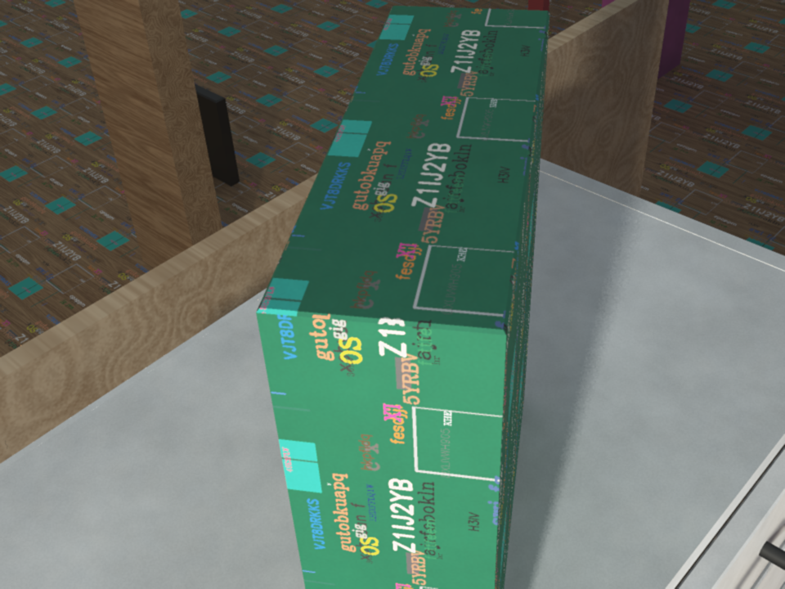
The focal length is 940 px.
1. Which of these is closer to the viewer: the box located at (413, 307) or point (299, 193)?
the box located at (413, 307)
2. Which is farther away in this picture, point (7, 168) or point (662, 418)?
point (7, 168)
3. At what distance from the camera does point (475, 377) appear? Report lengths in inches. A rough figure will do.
about 8 inches
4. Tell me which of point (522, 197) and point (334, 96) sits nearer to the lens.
point (522, 197)
